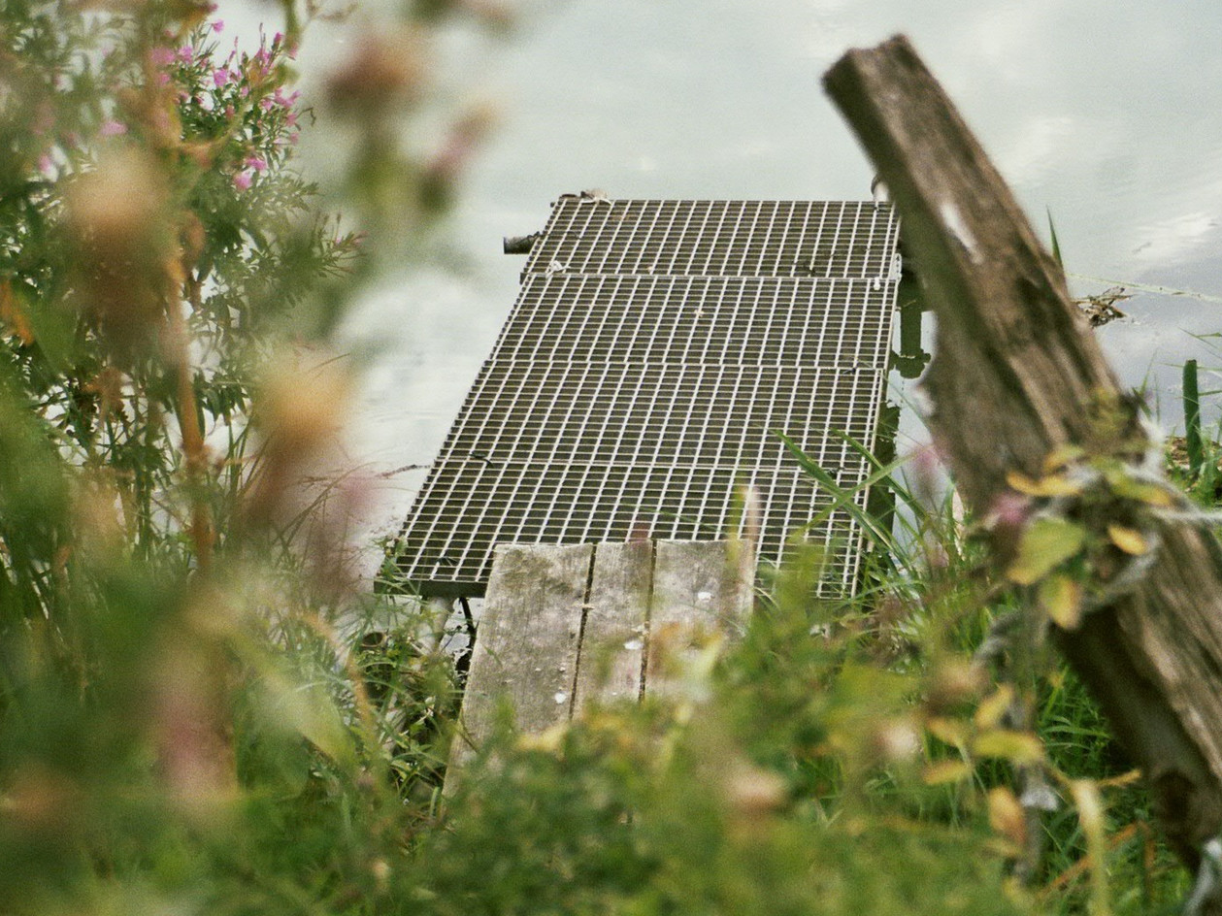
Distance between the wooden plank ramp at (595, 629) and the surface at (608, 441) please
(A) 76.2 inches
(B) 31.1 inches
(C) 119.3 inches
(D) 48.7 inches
D
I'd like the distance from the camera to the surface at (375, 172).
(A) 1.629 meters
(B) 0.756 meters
A
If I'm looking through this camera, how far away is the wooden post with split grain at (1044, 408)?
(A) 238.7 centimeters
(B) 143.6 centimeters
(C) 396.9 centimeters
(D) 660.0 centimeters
A
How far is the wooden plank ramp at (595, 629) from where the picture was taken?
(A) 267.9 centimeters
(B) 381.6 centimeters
B
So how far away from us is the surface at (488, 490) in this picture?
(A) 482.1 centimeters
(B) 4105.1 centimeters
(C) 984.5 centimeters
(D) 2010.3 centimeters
A
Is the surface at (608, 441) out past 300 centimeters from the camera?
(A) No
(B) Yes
B
